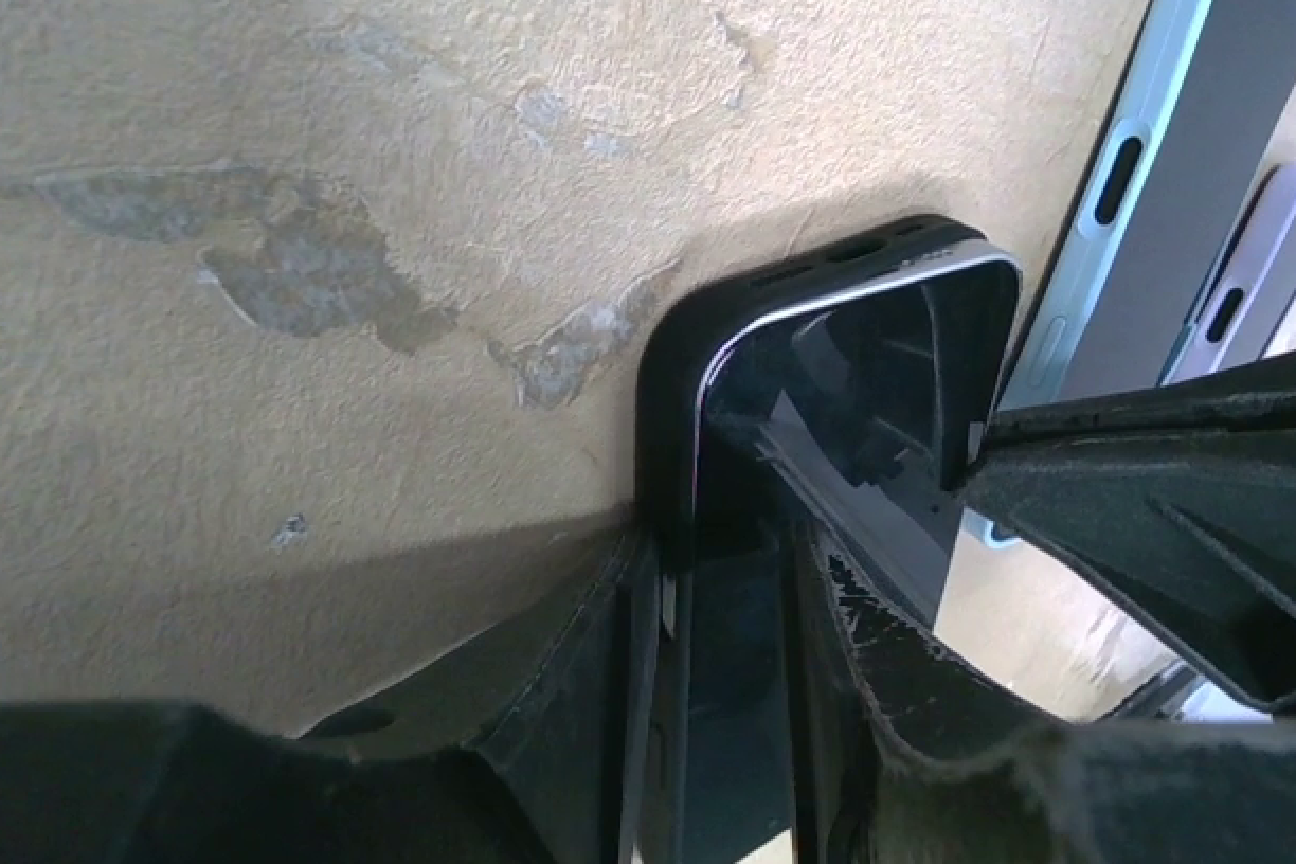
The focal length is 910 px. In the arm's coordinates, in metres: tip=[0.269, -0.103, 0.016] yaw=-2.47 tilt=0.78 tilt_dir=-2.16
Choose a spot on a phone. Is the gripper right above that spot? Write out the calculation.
Phone: pixel (1282, 238)
Going straight down, the gripper lands at: (722, 539)
Gap right in the image ≈ 0.235 m
Gap up in the image ≈ -0.021 m (as if seen from straight overhead; perspective puts the point's pixel above the landing spot)
Image right, in the arm's axes = (cos(yaw), sin(yaw)) = (cos(-2.47), sin(-2.47)) = (-0.783, -0.622)
Image up, in the arm's axes = (-sin(yaw), cos(yaw)) = (0.622, -0.783)
Move = gap right * image right + gap up * image up = 0.235 * (-0.783, -0.622) + (-0.021) * (0.622, -0.783) = (-0.197, -0.130) m
Target = tip + move = (0.269, -0.103) + (-0.197, -0.130) = (0.072, -0.233) m
Distance to move = sqrt((-0.197)^2 + (-0.130)^2) = 0.236 m
Lined up (within 0.02 m)? 0.236 >= 0.02, so no
